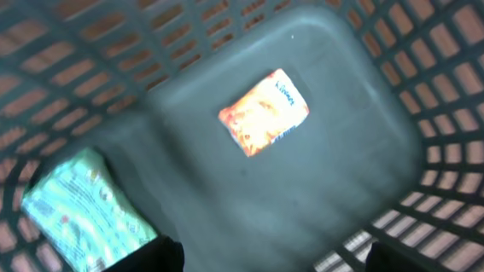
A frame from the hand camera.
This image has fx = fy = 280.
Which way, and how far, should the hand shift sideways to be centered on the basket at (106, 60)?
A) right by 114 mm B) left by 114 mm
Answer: B
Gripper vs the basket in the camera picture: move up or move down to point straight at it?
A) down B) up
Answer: B
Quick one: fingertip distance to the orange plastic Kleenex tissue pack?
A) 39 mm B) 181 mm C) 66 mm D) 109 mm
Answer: B
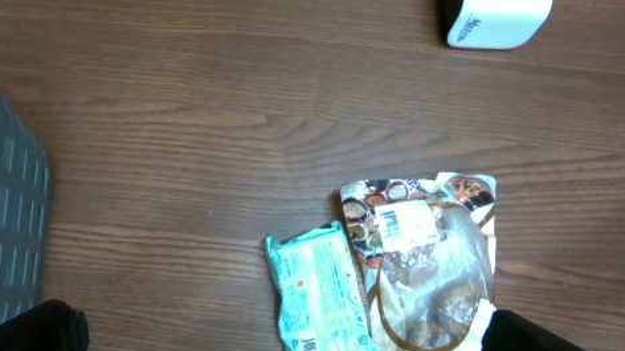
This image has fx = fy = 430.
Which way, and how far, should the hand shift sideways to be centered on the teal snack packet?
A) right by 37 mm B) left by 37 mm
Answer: A
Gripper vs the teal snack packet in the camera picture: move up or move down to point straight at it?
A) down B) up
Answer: A
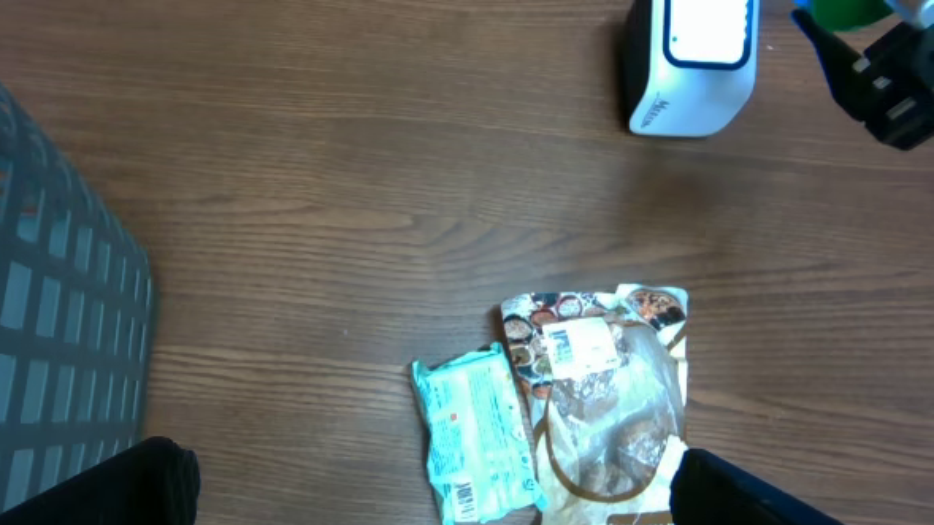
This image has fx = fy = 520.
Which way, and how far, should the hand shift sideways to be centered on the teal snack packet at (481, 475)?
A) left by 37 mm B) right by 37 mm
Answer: B
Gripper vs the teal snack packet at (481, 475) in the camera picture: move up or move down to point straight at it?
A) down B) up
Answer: A
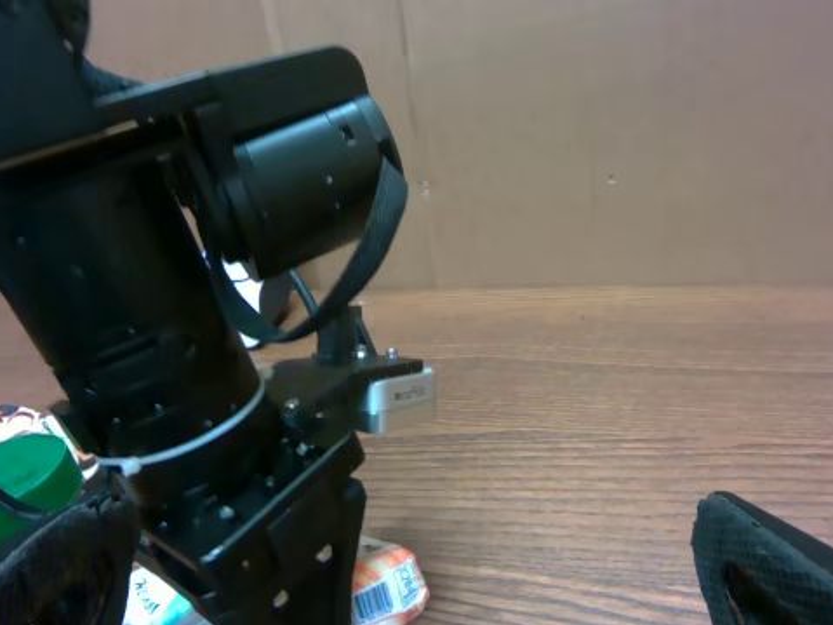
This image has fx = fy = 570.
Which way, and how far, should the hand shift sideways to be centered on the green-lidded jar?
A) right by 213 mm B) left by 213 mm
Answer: B
